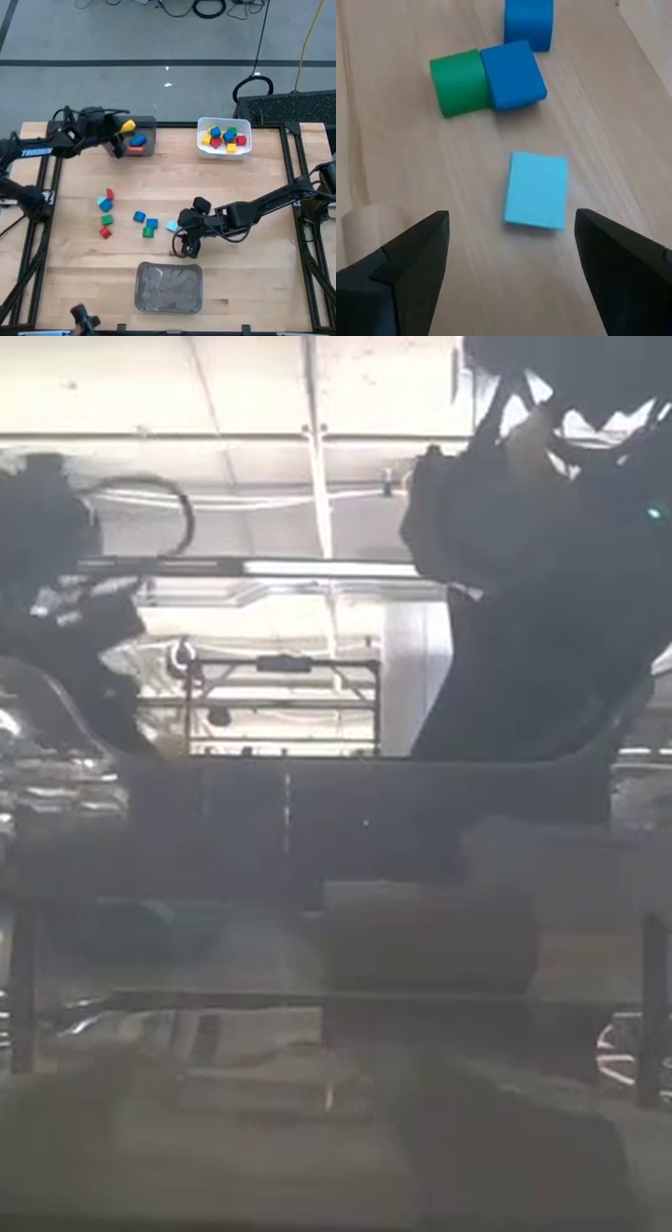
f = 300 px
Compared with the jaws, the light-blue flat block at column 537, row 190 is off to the right.
